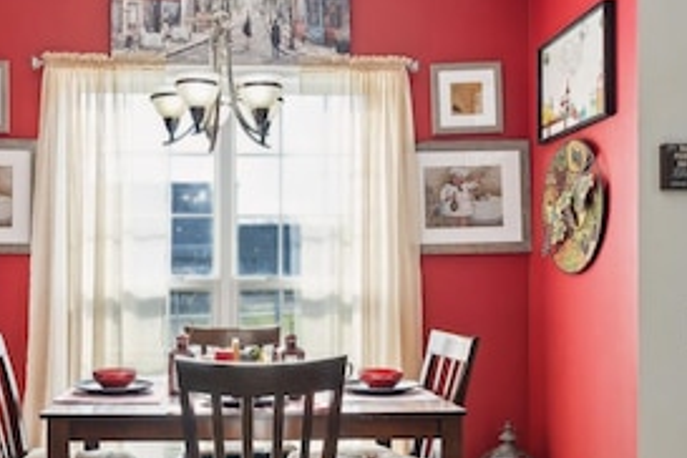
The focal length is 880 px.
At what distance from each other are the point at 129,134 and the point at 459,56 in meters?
1.53

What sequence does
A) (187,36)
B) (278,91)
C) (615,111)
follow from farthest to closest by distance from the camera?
(187,36)
(615,111)
(278,91)

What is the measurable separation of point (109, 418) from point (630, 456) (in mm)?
1790

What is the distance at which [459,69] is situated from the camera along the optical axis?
4.17m

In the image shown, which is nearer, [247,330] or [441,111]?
[247,330]

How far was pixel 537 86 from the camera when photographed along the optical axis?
409 centimetres

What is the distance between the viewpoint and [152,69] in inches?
155

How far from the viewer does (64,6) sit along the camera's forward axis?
3.93 m

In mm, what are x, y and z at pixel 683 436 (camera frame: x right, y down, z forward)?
(1127, 703, 3075)

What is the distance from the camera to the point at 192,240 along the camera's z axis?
13.1 ft

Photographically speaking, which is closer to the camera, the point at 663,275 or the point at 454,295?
the point at 663,275

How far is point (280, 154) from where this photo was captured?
4.05 metres

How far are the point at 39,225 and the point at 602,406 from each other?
7.96 feet

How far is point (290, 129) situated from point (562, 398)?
1.65 meters

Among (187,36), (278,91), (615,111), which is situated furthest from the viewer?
(187,36)

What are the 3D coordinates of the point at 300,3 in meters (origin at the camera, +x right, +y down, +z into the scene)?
(-0.20, -1.00, 4.08)

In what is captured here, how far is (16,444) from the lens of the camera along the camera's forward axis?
3.03 m

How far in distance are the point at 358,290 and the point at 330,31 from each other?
117 cm

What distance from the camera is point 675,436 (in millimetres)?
3072

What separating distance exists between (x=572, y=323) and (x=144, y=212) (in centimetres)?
188

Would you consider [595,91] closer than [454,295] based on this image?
Yes

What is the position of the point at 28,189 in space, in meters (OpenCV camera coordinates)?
(-1.41, -0.18, 3.84)

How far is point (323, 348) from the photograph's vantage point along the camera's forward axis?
4.00m
